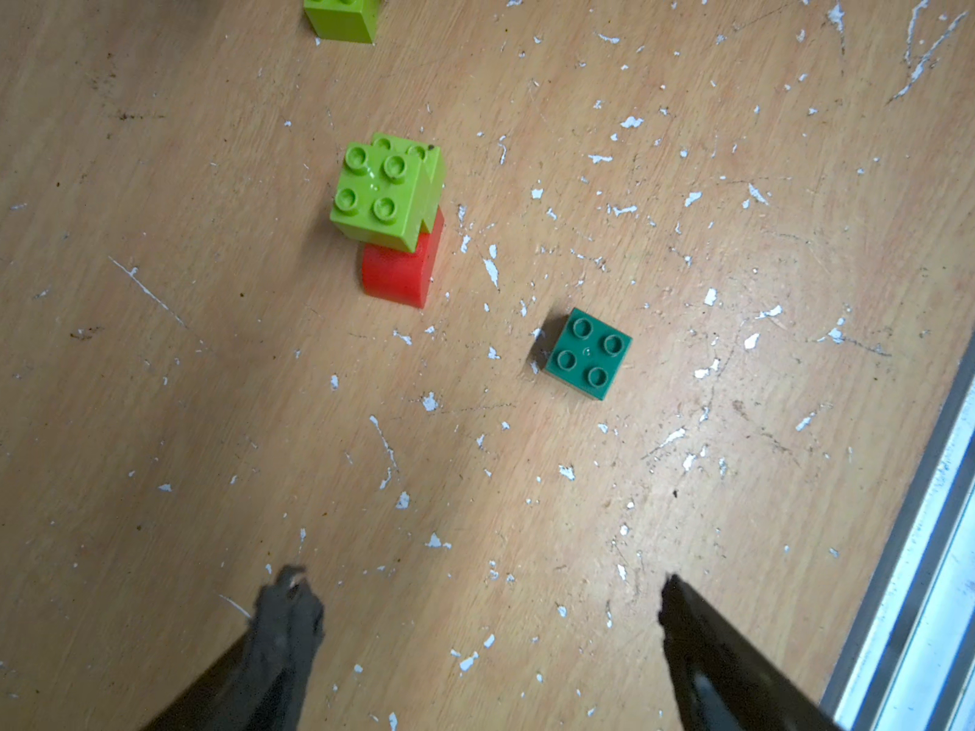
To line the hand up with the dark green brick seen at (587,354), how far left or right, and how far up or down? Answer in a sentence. Correction is 5.1 cm right and 0.6 cm up.
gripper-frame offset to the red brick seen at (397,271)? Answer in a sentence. Head 4.1 cm left, 3.7 cm up and 13.8 cm forward.
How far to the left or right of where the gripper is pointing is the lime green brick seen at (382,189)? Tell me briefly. 3.9 cm left or so.
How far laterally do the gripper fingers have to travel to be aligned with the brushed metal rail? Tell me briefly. Maybe 23.6 cm right.
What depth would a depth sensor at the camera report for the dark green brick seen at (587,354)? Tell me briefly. Close to 19.6 cm.
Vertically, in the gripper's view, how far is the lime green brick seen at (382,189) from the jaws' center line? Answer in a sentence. I'd say 7.4 cm up.
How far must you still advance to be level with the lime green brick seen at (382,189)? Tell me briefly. 11.5 cm more.
